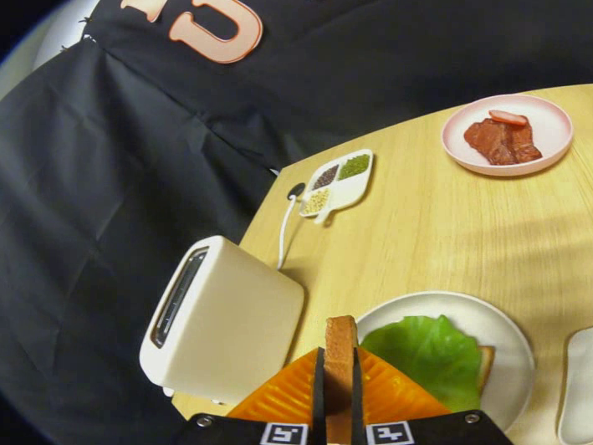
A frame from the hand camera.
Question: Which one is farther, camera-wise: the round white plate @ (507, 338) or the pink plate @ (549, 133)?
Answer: The pink plate lies farther out.

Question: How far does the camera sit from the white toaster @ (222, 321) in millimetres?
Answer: The white toaster @ (222, 321) sits about 278 millimetres away.

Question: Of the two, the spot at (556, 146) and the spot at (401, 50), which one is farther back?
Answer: The spot at (401, 50) is the more distant one.

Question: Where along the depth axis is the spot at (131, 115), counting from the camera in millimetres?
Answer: Roughly 826 millimetres from the viewpoint.

